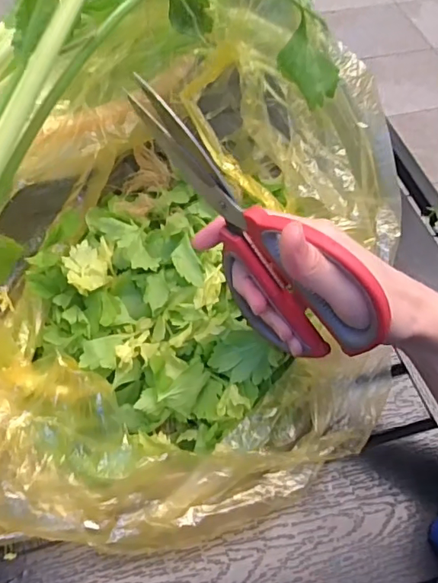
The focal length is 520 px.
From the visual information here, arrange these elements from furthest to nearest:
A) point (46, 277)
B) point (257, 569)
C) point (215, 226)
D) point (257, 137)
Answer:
point (257, 137) → point (46, 277) → point (257, 569) → point (215, 226)

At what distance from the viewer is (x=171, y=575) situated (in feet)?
1.085

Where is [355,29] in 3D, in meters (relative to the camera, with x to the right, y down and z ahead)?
(0.480, -0.929, 1.878)

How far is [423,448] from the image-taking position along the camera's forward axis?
1.274ft

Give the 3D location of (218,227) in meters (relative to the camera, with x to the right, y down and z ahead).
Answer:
(-0.001, -0.036, 0.299)

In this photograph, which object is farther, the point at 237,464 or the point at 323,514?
the point at 323,514

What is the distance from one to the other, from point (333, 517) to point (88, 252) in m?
0.250

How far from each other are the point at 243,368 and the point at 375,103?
19.8cm

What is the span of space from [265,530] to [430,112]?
1.650 m

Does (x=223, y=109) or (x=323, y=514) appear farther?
(x=223, y=109)

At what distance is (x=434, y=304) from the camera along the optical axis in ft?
0.962

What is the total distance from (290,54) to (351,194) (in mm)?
99

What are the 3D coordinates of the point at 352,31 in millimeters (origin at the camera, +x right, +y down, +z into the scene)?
(470, -922, 1881)

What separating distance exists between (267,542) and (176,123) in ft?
0.876

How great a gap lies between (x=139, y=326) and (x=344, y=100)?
20.4 cm

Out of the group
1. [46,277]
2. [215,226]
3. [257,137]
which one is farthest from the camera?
[257,137]

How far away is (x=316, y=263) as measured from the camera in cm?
25.3

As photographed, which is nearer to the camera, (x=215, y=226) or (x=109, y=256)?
(x=215, y=226)

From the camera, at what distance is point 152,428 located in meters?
0.349

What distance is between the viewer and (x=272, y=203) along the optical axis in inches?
14.76

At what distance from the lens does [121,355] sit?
0.338 meters

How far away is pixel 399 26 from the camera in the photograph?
6.036ft

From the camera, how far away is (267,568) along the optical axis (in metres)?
0.335
